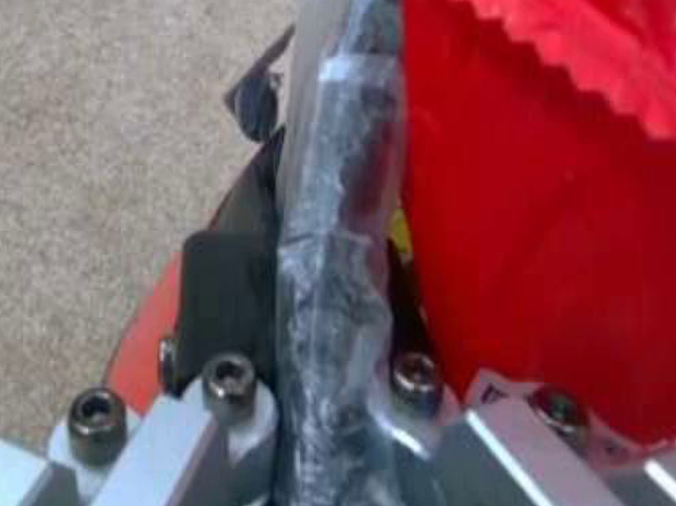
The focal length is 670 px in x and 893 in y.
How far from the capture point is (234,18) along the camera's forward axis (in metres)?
0.524

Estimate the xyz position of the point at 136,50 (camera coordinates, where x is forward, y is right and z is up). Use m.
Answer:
(0.471, -0.148, 0.112)

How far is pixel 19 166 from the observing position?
40.2cm

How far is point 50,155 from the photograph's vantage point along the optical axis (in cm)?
41.4

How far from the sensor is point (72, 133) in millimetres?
426

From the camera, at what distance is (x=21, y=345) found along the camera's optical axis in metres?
0.369

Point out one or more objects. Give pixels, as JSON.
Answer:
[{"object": "red wrapper", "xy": [626, 178]}]

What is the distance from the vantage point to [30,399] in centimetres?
36.2

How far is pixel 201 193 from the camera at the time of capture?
0.459 meters

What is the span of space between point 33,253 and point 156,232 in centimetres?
8.1

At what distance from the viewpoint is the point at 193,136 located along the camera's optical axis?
1.534 ft

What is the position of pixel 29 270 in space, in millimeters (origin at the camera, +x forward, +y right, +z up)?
(384, -189, -8)
